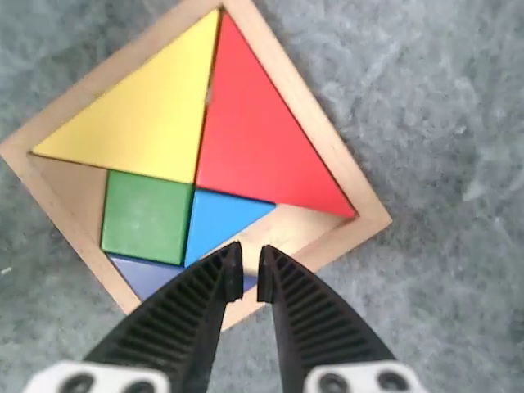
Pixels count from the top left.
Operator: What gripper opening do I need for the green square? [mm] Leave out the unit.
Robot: 36
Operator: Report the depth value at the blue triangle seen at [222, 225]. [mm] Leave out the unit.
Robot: 159
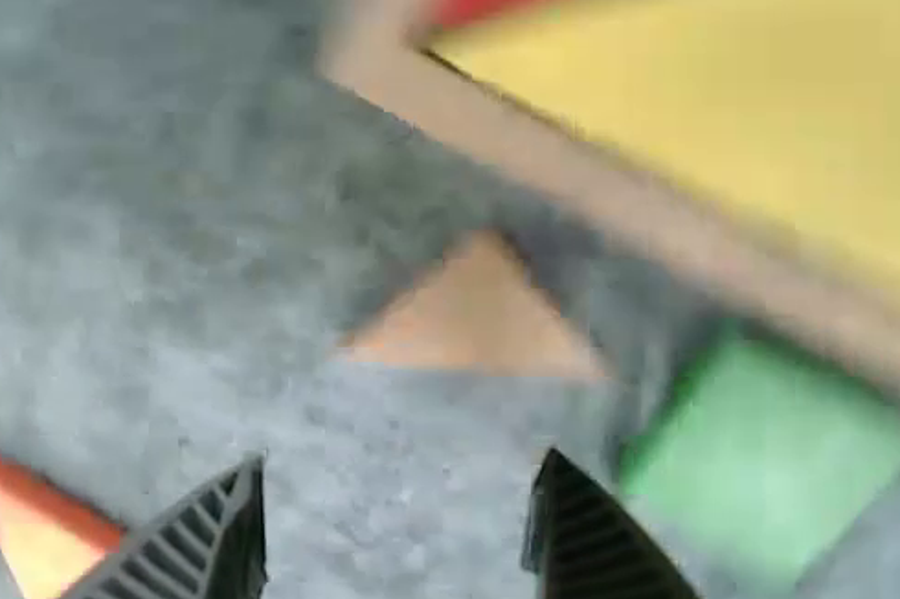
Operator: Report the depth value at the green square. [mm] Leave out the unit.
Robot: 140
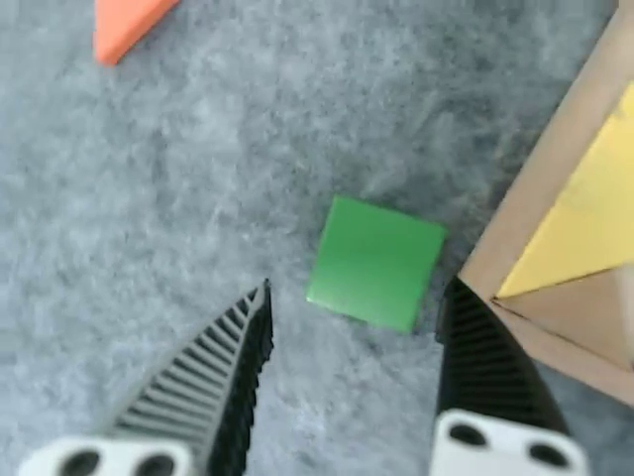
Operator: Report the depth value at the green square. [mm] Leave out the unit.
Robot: 137
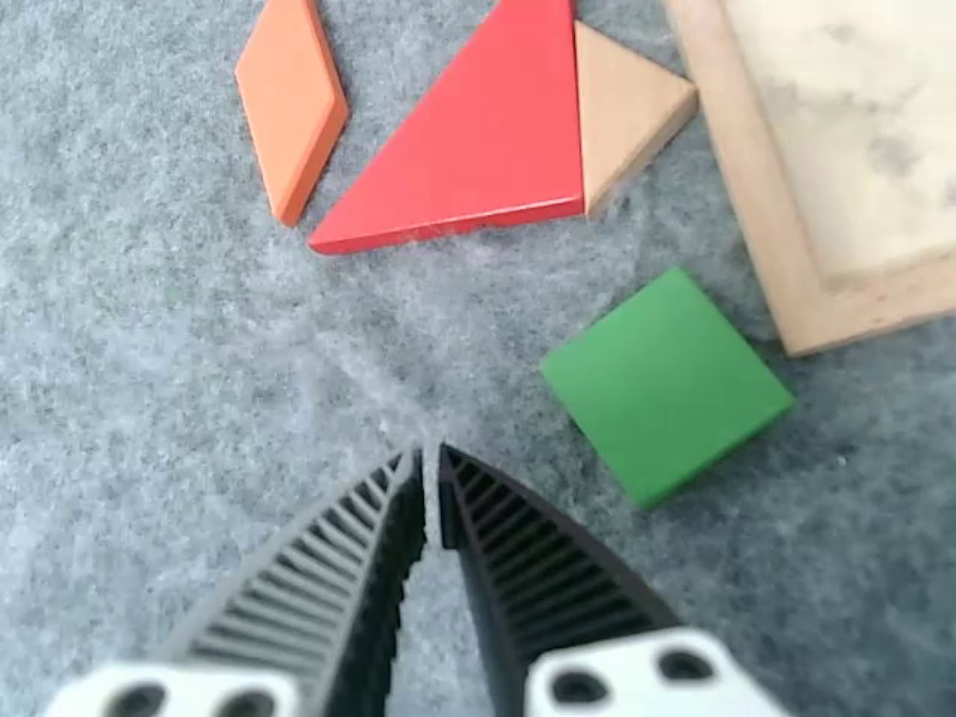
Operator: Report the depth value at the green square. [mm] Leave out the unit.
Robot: 126
